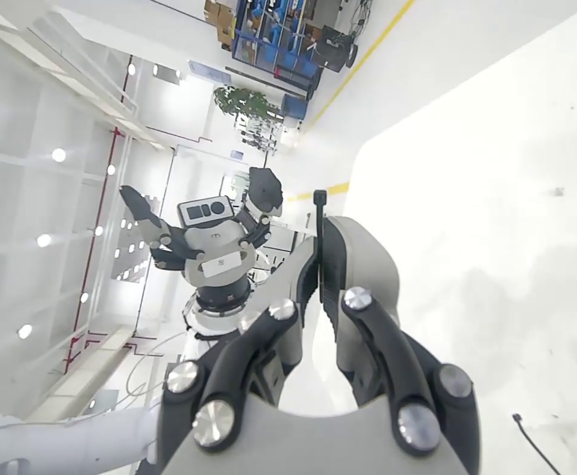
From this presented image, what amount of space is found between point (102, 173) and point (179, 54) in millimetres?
3862

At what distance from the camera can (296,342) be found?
87 millimetres

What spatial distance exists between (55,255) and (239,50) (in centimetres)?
519.5

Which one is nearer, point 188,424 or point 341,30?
point 188,424

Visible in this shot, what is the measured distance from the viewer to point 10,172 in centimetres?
477.5

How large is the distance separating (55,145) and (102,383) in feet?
16.04

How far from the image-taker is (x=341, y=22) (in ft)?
11.10

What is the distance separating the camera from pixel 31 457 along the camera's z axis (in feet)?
1.52

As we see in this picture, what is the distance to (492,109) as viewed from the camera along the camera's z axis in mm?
297

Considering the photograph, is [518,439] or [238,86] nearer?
[518,439]

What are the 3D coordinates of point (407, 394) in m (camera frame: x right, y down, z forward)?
(0.028, 0.036, 0.059)

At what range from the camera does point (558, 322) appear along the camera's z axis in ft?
0.63

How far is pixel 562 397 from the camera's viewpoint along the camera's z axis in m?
0.18

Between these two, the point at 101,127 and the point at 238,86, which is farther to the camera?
the point at 101,127

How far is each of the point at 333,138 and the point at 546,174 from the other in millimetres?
3179

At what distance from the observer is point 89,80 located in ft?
17.87

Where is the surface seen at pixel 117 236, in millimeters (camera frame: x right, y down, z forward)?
(-4007, -26, 6941)
